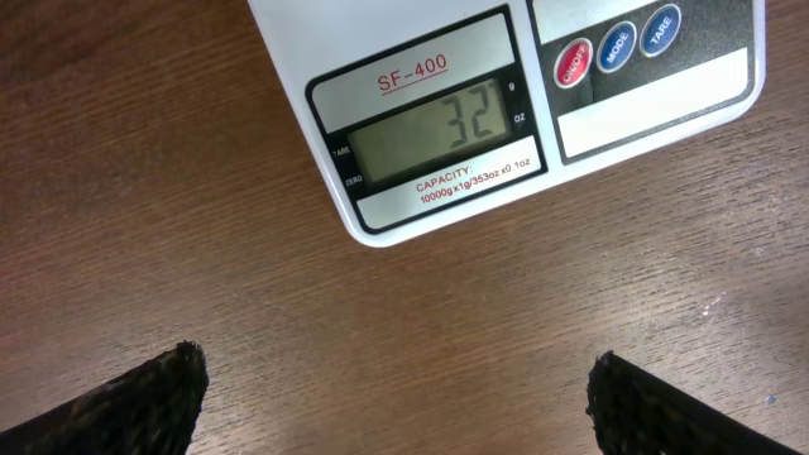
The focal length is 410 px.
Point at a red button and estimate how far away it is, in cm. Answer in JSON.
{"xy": [574, 61], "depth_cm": 13.3}
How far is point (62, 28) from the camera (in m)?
0.145
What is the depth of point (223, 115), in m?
0.153
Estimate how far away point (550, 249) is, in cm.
16.8
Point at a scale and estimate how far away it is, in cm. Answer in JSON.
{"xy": [470, 100], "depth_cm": 13.6}
